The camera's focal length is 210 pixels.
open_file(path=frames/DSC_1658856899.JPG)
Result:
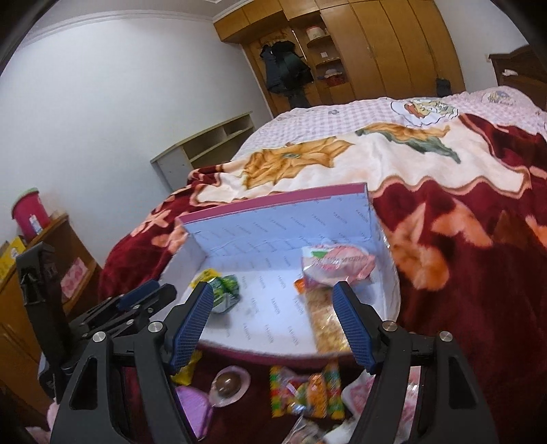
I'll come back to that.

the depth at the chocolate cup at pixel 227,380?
16 centimetres

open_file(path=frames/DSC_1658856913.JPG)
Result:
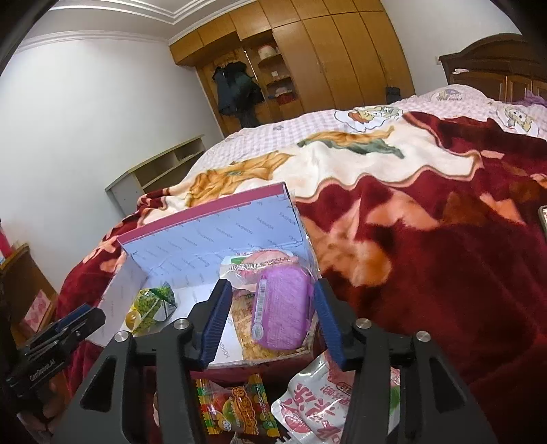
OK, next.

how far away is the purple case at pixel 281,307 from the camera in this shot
11 centimetres

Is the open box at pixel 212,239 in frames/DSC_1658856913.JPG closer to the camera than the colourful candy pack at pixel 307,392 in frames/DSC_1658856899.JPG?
no

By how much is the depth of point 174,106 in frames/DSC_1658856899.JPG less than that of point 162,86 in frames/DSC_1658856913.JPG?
33 centimetres

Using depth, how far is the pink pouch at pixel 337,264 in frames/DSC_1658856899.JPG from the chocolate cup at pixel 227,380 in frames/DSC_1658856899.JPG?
15 centimetres

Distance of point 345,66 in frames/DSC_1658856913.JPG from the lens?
193 centimetres

